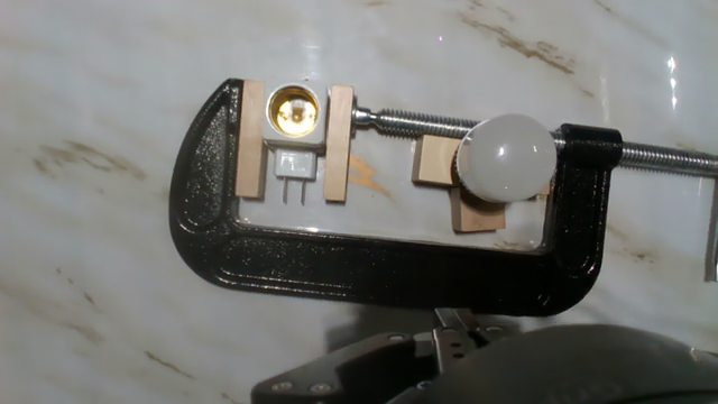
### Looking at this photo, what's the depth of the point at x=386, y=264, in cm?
Approx. 34.8 centimeters

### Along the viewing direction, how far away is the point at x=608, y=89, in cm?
Approx. 36.7 centimeters

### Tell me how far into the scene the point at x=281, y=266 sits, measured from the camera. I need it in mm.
Approx. 345 millimeters

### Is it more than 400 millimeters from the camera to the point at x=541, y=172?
No

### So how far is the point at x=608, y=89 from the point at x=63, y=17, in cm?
Approx. 38.2 centimeters

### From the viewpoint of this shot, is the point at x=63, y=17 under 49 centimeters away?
Yes

